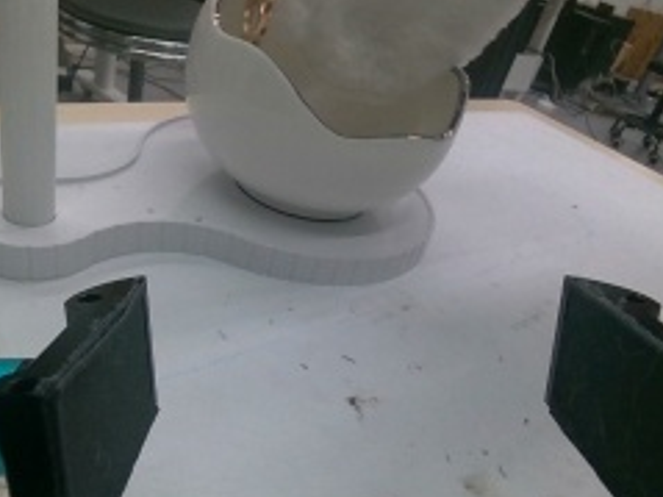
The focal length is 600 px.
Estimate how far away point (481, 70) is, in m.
1.491
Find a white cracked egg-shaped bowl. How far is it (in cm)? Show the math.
Position in the image: (325, 151)
Opposite edges: (187, 66), (436, 168)
Apparent span = √((436 - 187)² + (168 - 66)²) = 269 px
Physical span ≈ 12.4 cm
Depth = focal length · physical span / apparent span = 600 · 12.4 / 269 = 27.7 cm
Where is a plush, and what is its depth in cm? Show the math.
Position in the image: (384, 31)
Opposite edges: (270, 37), (492, 37)
Apparent span = 492 - 270 = 222 px
Physical span ≈ 9.7 cm
Depth = focal length · physical span / apparent span = 600 · 9.7 / 222 = 26.2 cm
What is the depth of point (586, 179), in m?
0.527
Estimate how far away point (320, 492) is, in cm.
19.2
